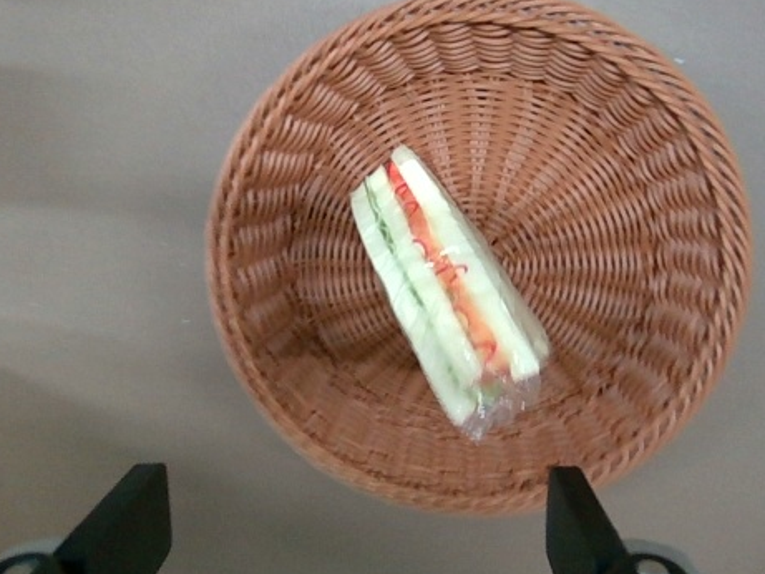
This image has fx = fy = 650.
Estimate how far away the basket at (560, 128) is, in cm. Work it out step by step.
Real span ≈ 29.0 cm
Edges: (208, 234), (749, 268)
Span in the image = √((749 − 208)² + (268 − 234)²) = 542 px
Distance from the camera = focal length × real span ÷ span in the image = 650 × 29.0 ÷ 542 = 34.8 cm
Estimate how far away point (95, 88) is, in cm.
39.0
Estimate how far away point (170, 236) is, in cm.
41.1
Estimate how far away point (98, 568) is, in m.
0.115
